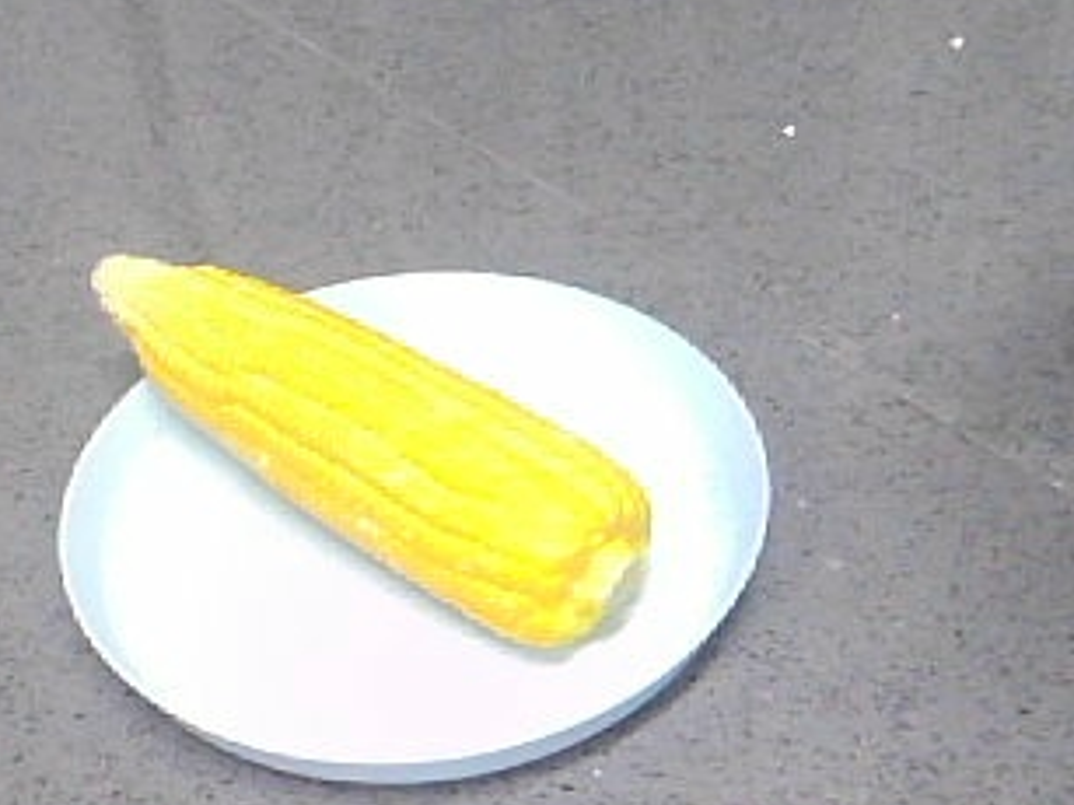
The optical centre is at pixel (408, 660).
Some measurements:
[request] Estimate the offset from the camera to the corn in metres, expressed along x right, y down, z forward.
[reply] (0.020, -0.035, 0.401)
